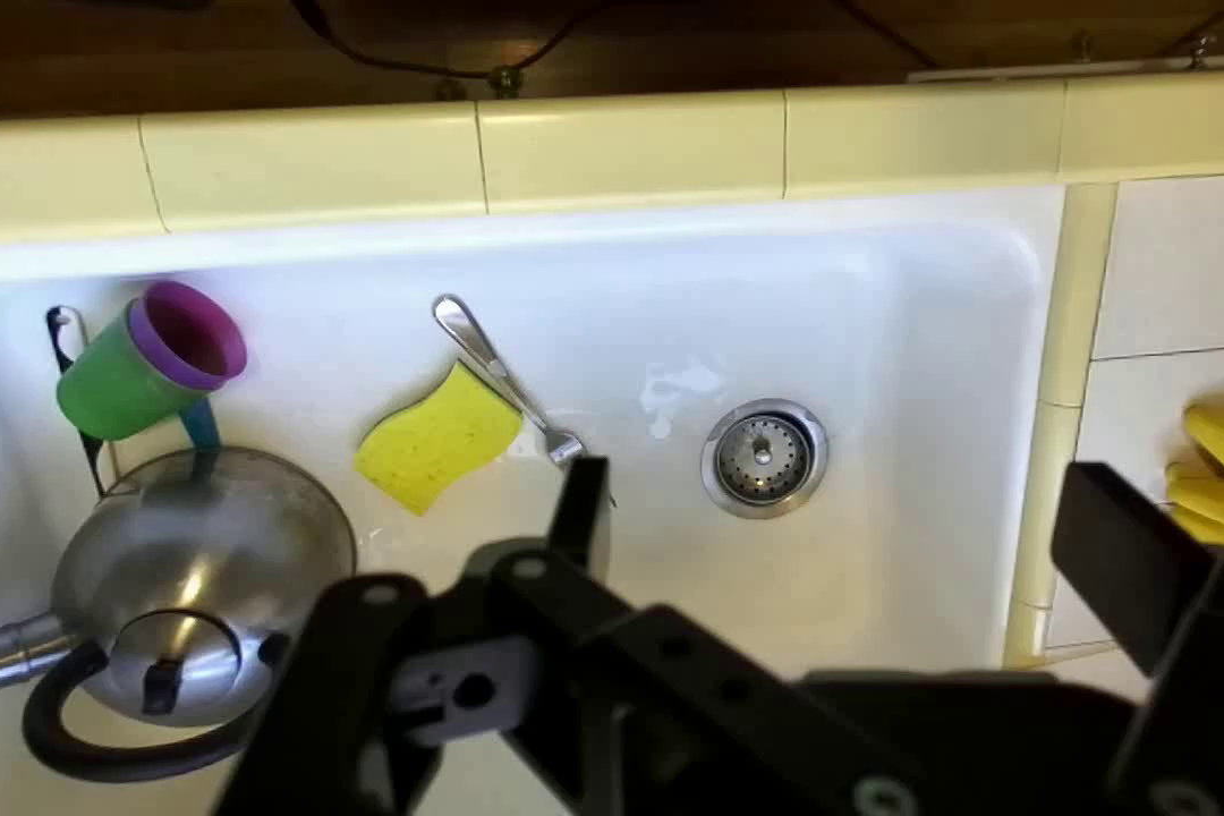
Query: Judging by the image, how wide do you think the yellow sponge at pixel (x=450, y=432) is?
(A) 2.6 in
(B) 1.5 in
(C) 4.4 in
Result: (A) 2.6 in
